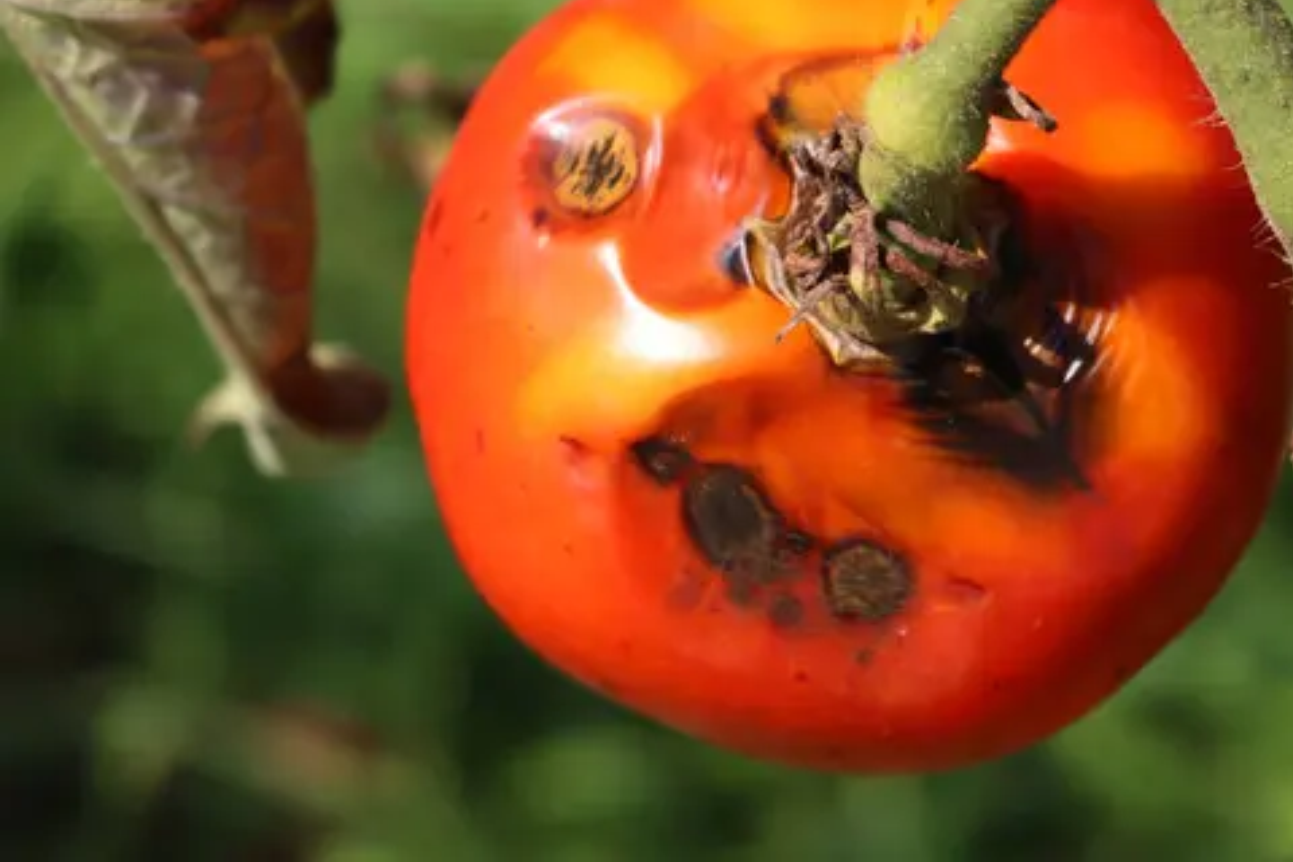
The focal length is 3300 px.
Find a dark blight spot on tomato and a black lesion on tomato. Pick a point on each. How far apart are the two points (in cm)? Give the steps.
Dark blight spot on tomato: pixel (734, 523), depth ≈ 27.5 cm
Black lesion on tomato: pixel (1003, 381), depth ≈ 27.0 cm
Difference across the image ≈ 2.5 cm
Depth difference = 27.5 − 27.0 = 0.5 cm
Straight-line distance = √(difference across the image² + depth difference²) = √(2.5² + 0.5²) = 2.5 cm
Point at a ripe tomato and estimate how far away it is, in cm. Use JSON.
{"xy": [787, 453], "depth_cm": 27.1}
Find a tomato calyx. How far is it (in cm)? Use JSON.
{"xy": [879, 251], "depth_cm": 25.5}
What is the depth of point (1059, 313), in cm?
27.1
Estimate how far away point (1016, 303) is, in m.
0.271
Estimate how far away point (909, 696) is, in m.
0.278
